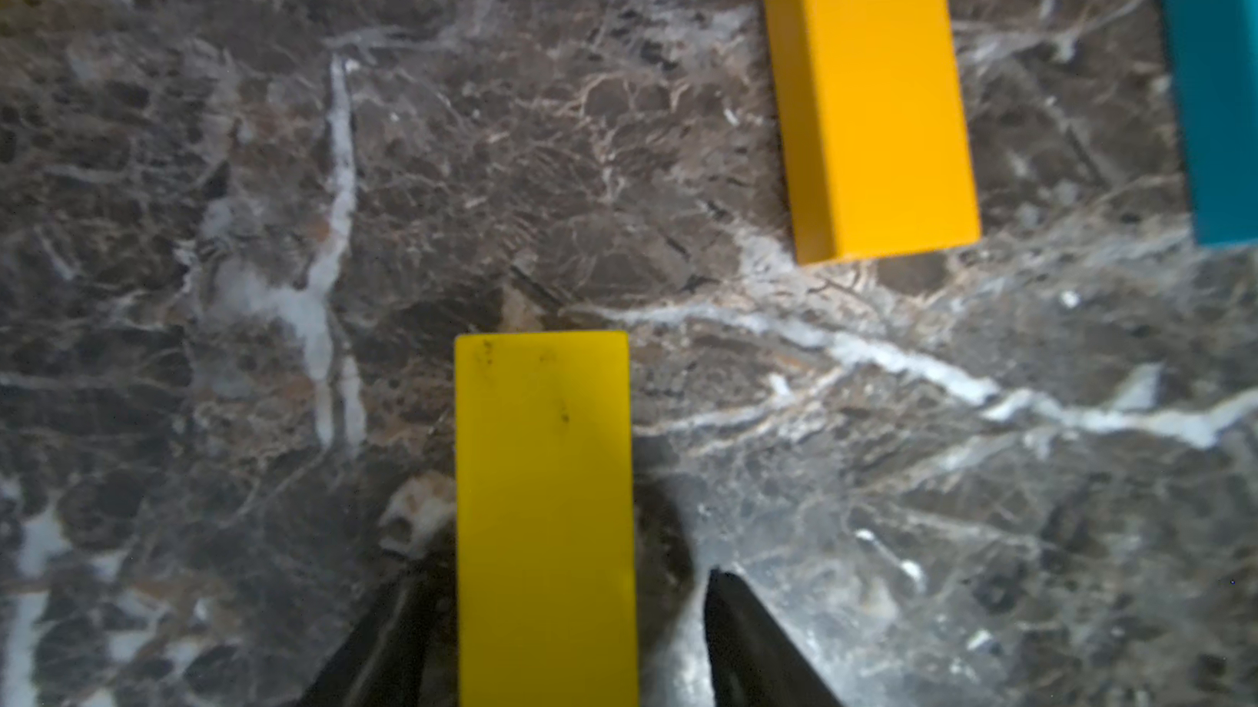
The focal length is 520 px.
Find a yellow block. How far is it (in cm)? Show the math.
Position in the image: (548, 607)
Edge pixels: (457, 557), (632, 554)
Span in the image = sqrt((632 - 457)**2 + (557 - 554)**2) = 175 px
True span ~ 3.0 cm
Distance from the camera = focal length * true span / span in the image = 520 * 3.0 / 175 = 8.9 cm
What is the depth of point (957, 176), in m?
0.096
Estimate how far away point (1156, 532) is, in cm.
11.3
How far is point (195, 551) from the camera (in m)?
0.094
